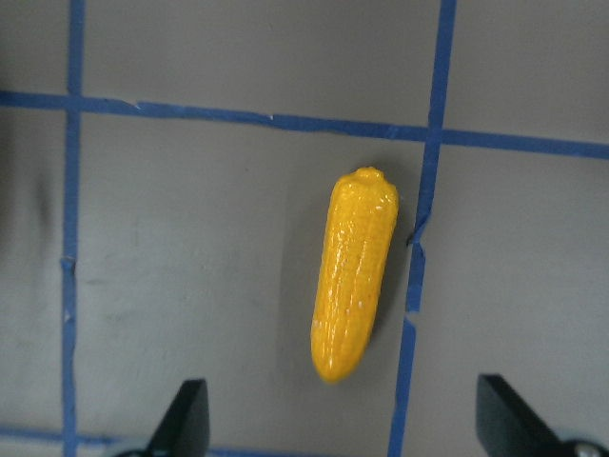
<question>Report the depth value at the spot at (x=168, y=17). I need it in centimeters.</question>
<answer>27.5 centimeters</answer>
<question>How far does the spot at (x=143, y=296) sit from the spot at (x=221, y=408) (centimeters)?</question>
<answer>9.7 centimeters</answer>
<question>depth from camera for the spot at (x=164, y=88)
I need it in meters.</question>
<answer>0.281 meters</answer>
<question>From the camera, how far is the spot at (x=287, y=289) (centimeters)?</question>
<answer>30.0 centimeters</answer>
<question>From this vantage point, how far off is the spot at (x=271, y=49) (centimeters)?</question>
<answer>27.7 centimeters</answer>
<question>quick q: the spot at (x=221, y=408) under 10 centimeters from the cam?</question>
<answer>No</answer>
